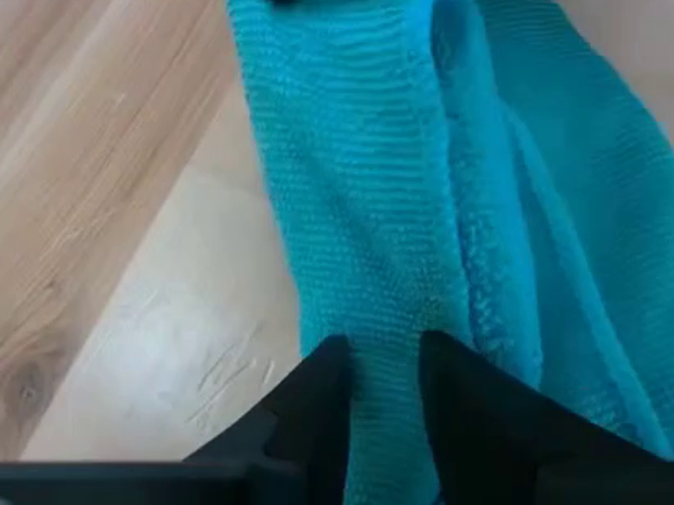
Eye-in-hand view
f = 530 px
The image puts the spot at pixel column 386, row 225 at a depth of 10.3 cm.
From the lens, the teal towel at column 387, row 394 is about 10.5 cm away.
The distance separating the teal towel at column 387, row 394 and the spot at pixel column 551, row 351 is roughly 3.8 cm.
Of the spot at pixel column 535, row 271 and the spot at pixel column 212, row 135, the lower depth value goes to the spot at pixel column 535, row 271.
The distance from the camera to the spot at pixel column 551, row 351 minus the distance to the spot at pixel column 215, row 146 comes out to -2.3 cm.
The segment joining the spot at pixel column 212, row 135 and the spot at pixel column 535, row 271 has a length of 8.6 cm.
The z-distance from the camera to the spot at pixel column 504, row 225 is 10.7 cm.
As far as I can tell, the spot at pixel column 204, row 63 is 14.4 cm from the camera.
